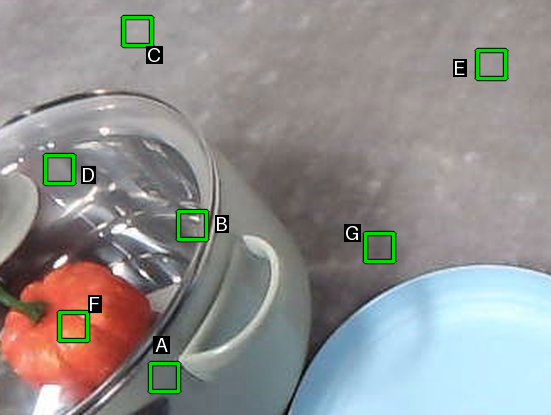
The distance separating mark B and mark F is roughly 0.105m.
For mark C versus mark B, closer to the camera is mark B.
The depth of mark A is 0.348m.
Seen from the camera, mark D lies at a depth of 0.491m.
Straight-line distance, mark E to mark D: 0.303m.
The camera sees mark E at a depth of 0.546m.
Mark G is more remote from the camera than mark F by 0.074m.
